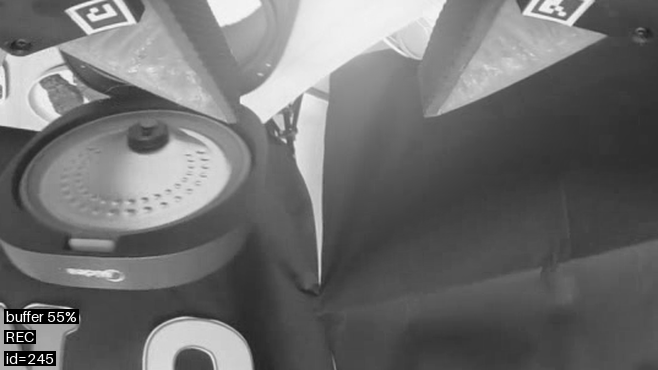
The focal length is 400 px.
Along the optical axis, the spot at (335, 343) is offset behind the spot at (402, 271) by 15 cm.
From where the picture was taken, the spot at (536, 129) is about 72 cm away.
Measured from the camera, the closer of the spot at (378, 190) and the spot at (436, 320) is the spot at (436, 320).
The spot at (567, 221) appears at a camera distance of 59 cm.
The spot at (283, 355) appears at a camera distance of 98 cm.
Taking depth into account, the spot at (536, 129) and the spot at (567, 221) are 24 cm apart.
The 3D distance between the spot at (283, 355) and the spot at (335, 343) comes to 16 cm.
